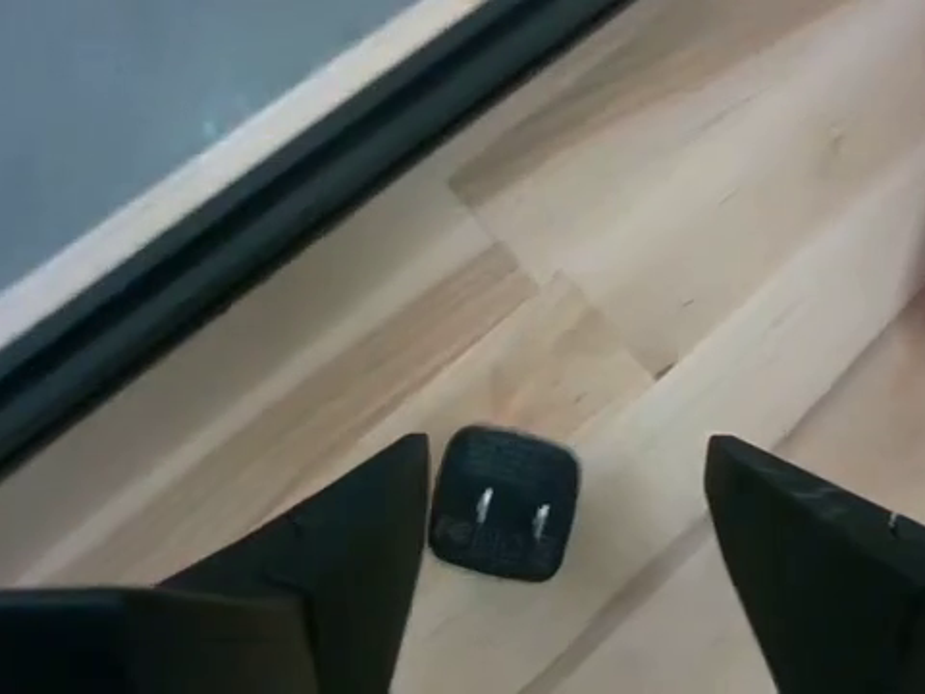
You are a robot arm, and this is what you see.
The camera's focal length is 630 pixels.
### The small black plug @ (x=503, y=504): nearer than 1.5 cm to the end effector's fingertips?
No

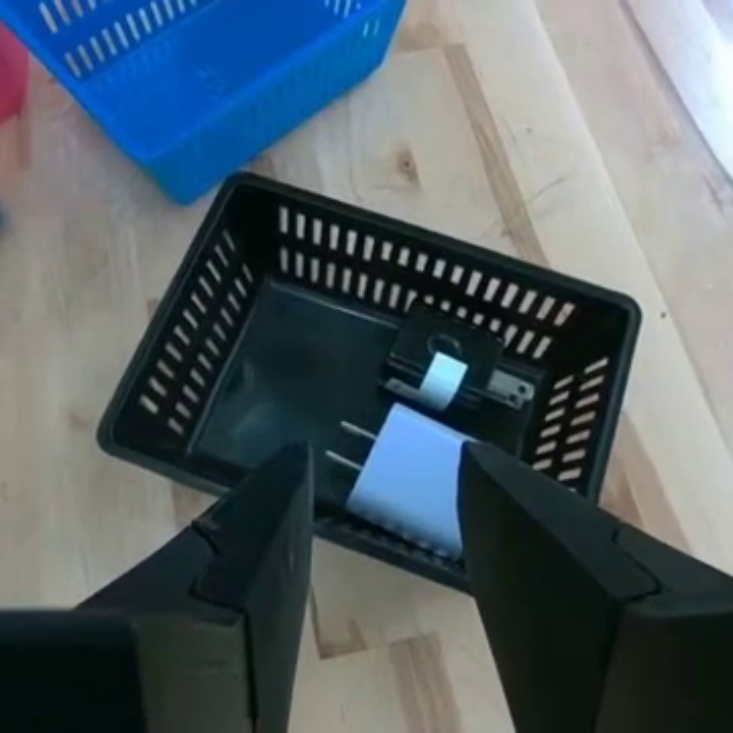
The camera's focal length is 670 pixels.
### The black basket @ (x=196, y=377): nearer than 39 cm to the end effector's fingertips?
Yes

